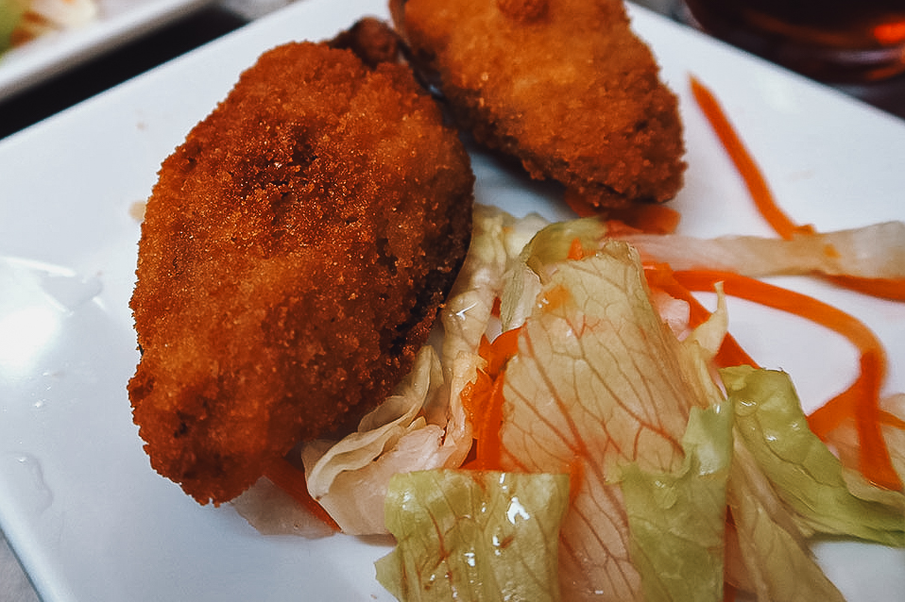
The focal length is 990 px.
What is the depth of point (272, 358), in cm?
14.2
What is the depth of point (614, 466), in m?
0.142
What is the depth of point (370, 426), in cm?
15.4
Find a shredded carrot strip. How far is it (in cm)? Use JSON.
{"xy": [743, 162], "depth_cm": 19.1}
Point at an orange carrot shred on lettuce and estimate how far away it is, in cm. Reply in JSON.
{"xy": [845, 400], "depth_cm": 15.4}
